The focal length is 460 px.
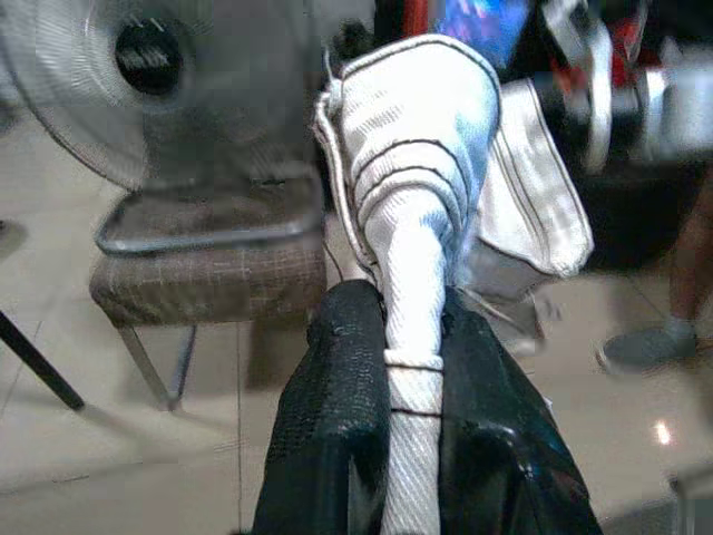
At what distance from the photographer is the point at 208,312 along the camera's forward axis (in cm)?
81.9

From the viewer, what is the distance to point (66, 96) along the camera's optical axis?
0.680m

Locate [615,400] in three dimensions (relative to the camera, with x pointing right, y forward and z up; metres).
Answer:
(0.576, 1.013, -0.287)

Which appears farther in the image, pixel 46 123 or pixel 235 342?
pixel 235 342

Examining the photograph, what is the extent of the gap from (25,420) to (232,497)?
53.2 centimetres

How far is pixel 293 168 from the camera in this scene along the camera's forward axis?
3.283ft

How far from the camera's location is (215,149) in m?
0.819

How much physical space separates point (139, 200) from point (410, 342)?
97.5cm

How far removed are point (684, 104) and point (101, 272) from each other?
83.1cm

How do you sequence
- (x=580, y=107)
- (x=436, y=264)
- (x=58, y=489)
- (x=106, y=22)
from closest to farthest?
(x=436, y=264)
(x=580, y=107)
(x=106, y=22)
(x=58, y=489)

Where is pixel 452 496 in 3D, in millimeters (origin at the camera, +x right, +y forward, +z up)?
(13, 63, -31)

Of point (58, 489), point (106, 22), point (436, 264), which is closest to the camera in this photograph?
point (436, 264)

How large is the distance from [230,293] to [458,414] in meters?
0.777

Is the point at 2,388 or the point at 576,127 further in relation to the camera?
the point at 2,388

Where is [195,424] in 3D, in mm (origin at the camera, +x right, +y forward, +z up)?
(-360, 986, -330)

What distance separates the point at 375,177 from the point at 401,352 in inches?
1.51

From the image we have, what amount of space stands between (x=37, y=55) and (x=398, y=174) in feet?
2.586

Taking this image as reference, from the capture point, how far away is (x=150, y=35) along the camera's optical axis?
0.625 metres

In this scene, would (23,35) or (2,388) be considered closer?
(23,35)

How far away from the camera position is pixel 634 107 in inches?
10.98

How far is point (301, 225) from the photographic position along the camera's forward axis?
826mm

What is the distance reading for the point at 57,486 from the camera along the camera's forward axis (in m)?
0.898

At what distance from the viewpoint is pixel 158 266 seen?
2.564 ft
